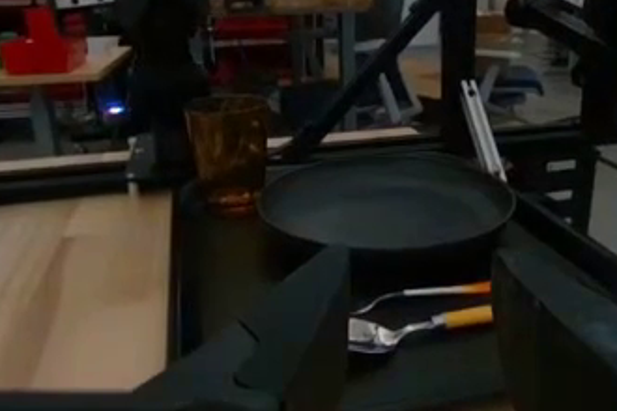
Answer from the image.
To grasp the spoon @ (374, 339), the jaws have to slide left.
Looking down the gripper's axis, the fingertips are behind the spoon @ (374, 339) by 10.3 inches.
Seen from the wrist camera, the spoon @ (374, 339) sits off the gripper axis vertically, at 7.7 inches down.
